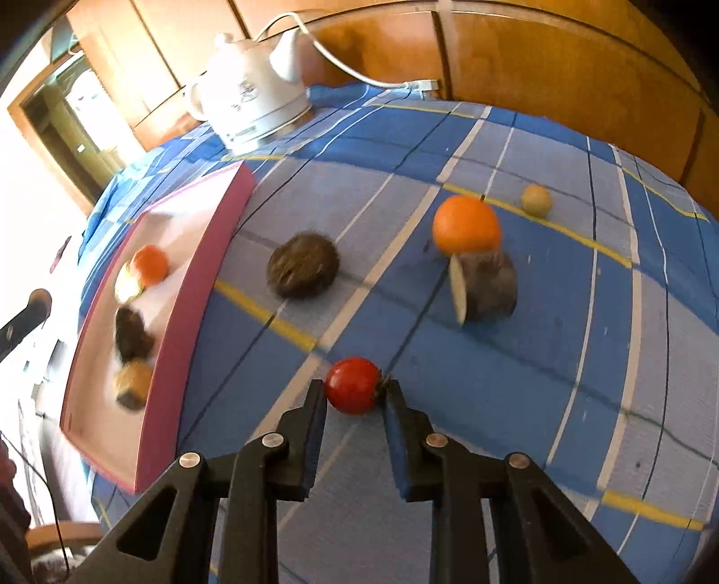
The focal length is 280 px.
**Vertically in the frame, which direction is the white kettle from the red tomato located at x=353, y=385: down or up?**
up

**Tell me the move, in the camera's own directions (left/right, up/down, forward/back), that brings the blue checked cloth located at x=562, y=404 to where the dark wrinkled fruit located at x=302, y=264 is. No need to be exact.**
13cm to the left, 7cm up, 5cm forward

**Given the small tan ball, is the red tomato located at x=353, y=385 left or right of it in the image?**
left

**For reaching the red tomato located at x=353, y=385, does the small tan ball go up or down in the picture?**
down

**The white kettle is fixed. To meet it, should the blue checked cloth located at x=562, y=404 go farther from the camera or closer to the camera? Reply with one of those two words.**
farther

